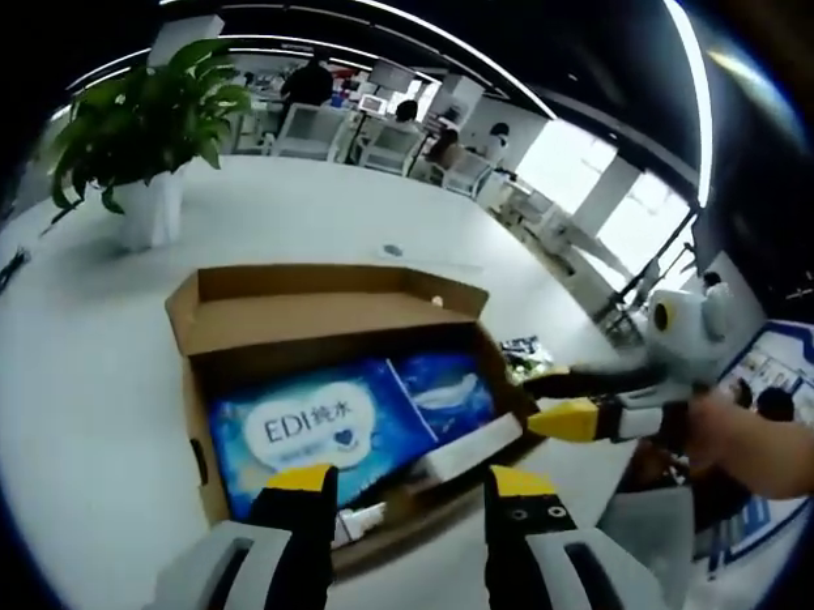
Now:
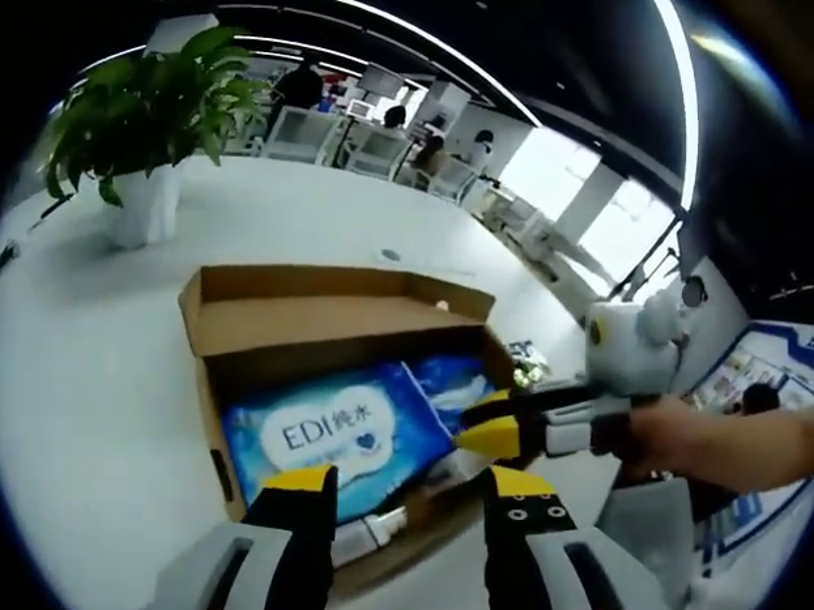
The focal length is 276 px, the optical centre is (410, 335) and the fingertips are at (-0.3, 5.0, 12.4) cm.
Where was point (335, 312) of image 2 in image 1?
[324, 310]
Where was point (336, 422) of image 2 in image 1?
[315, 417]
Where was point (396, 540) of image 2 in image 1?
[370, 536]
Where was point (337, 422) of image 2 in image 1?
[317, 417]
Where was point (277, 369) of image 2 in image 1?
[262, 365]
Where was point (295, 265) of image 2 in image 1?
[292, 264]
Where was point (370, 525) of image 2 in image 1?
[344, 520]
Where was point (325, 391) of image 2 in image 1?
[308, 387]
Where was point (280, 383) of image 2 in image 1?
[264, 379]
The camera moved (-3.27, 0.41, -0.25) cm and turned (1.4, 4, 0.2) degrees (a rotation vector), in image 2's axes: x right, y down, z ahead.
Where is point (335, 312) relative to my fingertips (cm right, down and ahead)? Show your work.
Same point in image 1: (324, 310)
Lens distortion: small
Corrected for the turn = (324, 310) rotated by (-1.4, -4, -0.2) degrees = (302, 317)
Shift in x = 302 - 335 = -33 px
Pixels from centre = 302 - 410 = -108 px
Depth = (focal length × move right - pixels from centre × move ahead) / shift = (276 × (-3.27) - (-108) × (-0.25)) / (-33) = (-902.52 - 27) / (-33) = -929.52 / (-33) = 28.2 cm
Right of the camera ≈ -8.0 cm
Down from the camera ≈ -2.3 cm
Offset = (right, down, depth) - fingertips = (-8.0, -2.3, 28.2) - (-0.3, 5.0, 12.4) = (-7.7, -7.3, 15.8) cm
Between the fingers? no
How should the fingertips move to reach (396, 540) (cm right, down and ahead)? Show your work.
Same point in image 1: (370, 536)
Lens distortion: too large to triangulate
Estimated depth ≈ 18.5 cm
Right of the camera ≈ -1.2 cm
Down from the camera ≈ 17.3 cm
Offset = (right, down, depth) - fingertips = (-1.2, 17.3, 18.5) - (-0.3, 5.0, 12.4) = (-0.9, 12.3, 6.1) cm
Between the fingers? no
